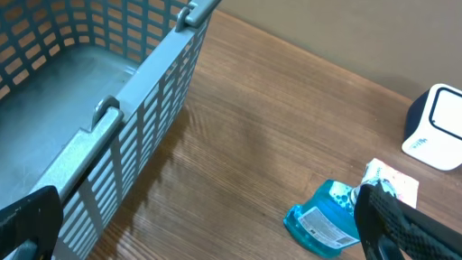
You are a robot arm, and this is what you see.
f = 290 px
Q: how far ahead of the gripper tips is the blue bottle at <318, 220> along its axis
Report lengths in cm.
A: 17.6 cm
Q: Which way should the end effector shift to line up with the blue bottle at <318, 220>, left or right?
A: right
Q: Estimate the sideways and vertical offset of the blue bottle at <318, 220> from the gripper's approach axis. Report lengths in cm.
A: right: 13.0 cm, down: 21.0 cm
